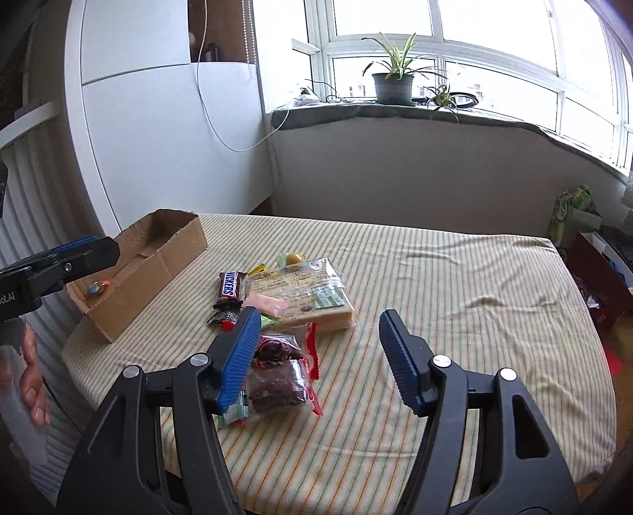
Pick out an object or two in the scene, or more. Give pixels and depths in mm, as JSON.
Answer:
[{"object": "potted plant", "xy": [393, 84], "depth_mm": 628}, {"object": "striped cloth", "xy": [455, 285], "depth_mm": 282}, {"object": "dark snack bag", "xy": [276, 376], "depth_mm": 176}]

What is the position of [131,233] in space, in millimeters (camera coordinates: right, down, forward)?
(-377, -35, 387)

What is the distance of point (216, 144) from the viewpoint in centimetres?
60.0

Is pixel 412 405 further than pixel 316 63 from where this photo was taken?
No

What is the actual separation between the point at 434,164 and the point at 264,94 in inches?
24.93

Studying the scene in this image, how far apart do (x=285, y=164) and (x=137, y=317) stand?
2.393 feet

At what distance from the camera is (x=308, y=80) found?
1.052 metres

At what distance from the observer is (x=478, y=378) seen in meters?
0.063

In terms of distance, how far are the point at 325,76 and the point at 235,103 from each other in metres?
0.896

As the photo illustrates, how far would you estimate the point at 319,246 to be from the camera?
1.245 ft

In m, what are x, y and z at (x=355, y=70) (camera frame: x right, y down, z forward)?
(0.226, -1.101, 1.182)

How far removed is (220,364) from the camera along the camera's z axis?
0.238 ft

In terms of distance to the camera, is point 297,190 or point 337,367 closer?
point 337,367

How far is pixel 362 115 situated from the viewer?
0.665 meters

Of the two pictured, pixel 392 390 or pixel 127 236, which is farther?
pixel 127 236

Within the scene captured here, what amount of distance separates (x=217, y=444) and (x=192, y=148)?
0.640 metres

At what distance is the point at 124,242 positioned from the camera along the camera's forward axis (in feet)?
1.223

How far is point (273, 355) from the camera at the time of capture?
19.2cm
